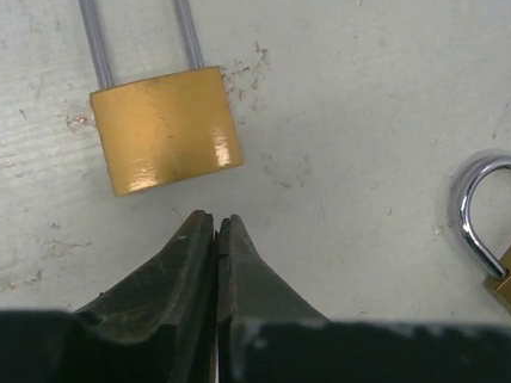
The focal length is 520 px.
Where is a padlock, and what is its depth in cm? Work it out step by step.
Position in the image: (162, 116)
Edges: (95, 67), (197, 40)
Size in the image = √((197 − 95)² + (67 − 40)²) = 106 px
Real size ≈ 4.7 cm
Distance from the camera = focal length × real size / size in the image = 520 × 4.7 / 106 = 23.1 cm
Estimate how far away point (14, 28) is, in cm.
22.1
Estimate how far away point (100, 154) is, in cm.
22.8
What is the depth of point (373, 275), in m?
0.256
